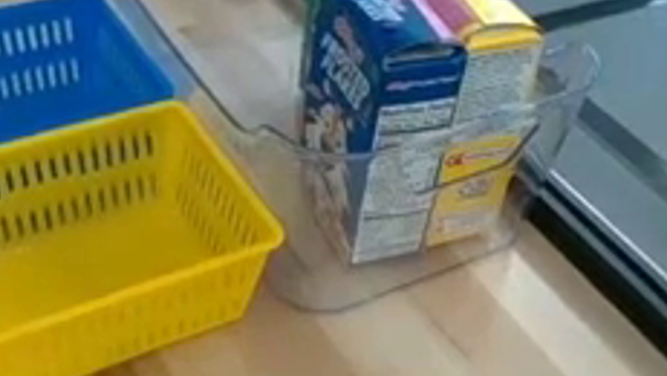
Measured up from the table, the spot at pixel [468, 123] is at 87 mm.
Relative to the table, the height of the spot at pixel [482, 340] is 0 mm.
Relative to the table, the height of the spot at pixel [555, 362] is 0 mm.
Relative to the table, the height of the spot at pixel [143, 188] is 16 mm.
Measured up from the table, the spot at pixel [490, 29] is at 129 mm.
